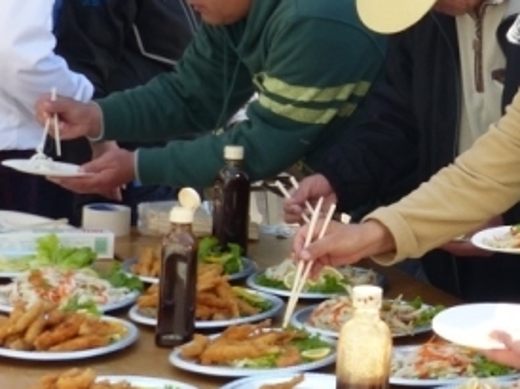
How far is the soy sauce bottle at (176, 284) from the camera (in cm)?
283.6
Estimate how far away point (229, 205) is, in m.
3.586
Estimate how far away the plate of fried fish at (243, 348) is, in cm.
270.9
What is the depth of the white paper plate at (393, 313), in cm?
295.1
